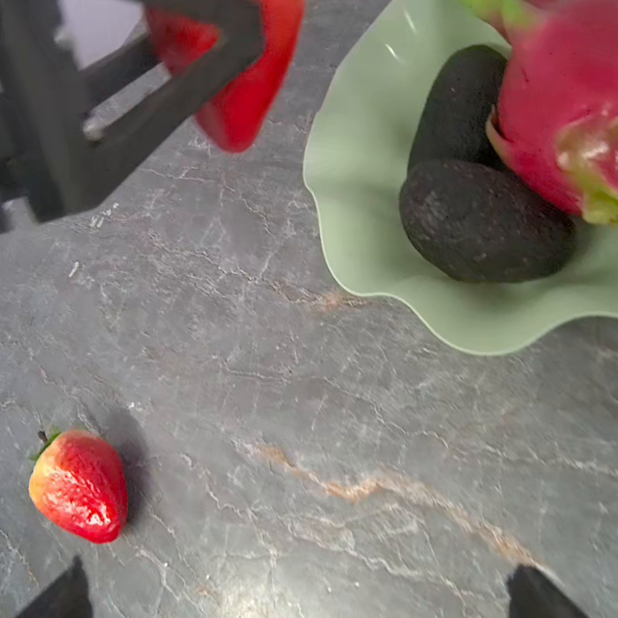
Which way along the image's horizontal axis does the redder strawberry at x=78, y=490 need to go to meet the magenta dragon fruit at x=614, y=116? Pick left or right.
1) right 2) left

1)

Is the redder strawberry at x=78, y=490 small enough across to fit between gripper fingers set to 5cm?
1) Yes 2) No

2)

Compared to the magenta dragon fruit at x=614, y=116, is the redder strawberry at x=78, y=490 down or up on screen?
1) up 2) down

2)

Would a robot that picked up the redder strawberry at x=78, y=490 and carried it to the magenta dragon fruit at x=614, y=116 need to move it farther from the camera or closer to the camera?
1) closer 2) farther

1)

